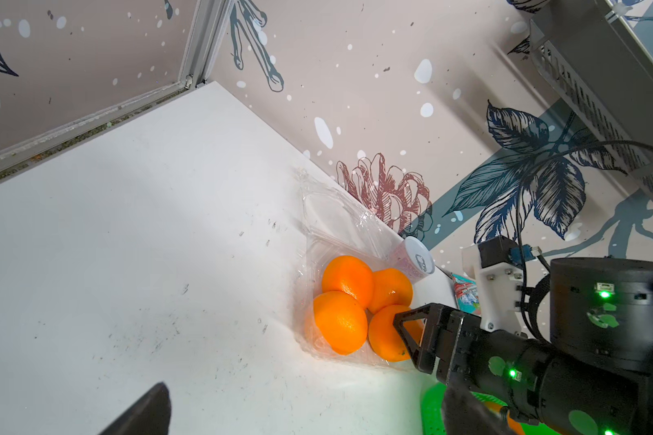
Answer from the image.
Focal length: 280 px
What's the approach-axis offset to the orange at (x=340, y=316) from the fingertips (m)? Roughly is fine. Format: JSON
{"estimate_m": 0.19}
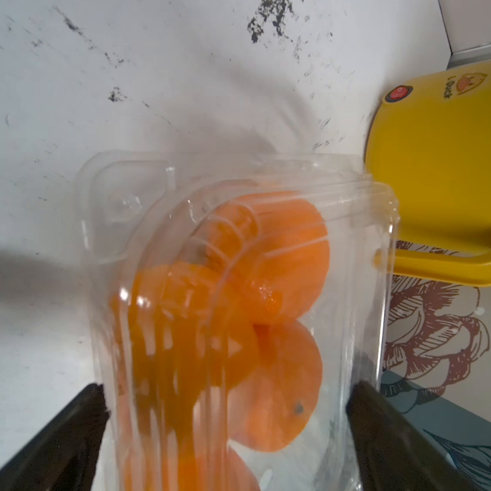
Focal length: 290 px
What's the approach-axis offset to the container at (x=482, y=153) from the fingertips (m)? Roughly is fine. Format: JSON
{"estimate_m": 0.15}
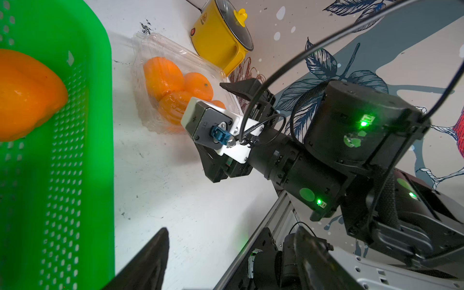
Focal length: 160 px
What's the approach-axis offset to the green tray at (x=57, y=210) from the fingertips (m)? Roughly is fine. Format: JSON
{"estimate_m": 0.04}
